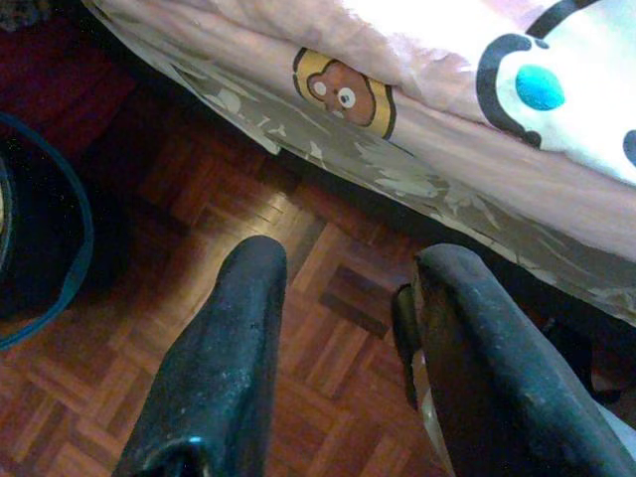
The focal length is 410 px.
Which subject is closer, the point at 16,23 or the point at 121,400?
the point at 16,23

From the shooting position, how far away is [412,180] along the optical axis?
38.6 centimetres

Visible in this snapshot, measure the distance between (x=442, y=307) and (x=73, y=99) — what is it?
0.748 metres

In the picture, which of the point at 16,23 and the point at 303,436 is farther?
the point at 303,436

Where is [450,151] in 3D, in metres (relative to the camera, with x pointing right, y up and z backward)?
(0.085, 0.056, -0.259)

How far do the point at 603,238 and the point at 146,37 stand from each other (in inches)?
16.03

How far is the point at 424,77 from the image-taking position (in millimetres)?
225

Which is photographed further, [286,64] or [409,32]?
[286,64]

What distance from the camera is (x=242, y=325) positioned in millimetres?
63

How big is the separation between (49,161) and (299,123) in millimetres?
332

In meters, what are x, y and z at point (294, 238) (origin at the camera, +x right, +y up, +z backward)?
(-0.040, 0.000, -0.701)

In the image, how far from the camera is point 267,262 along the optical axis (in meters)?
0.084

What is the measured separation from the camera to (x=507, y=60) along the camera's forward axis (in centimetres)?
21.1

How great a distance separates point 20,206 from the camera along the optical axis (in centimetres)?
43.7

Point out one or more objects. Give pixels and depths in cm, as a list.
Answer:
- parquet floor [200, 199]: 72.8 cm

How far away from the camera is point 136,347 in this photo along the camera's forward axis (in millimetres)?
706

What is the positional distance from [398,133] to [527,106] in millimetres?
79

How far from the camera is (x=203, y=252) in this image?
716mm
